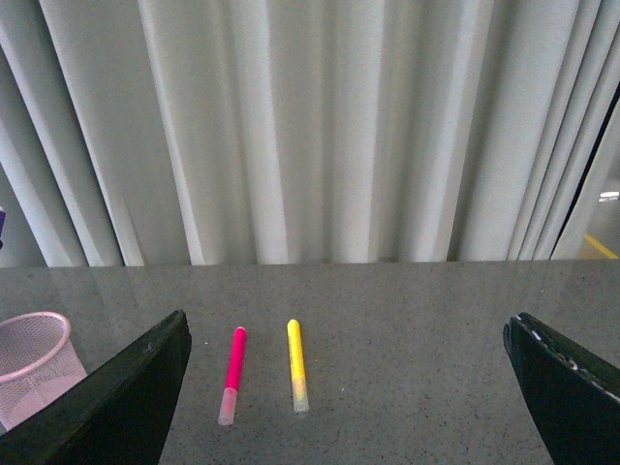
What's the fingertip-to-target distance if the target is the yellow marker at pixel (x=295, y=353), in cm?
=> 39.0 centimetres.
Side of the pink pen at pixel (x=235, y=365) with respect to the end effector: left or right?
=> Left.
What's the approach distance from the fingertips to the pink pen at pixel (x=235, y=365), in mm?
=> 240 millimetres.
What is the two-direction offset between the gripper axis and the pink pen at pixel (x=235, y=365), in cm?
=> 9.7 centimetres to the left / 28.8 centimetres down.
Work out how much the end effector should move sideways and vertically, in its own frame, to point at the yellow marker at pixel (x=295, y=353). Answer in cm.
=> 2.7 centimetres to the left / 28.9 centimetres down.
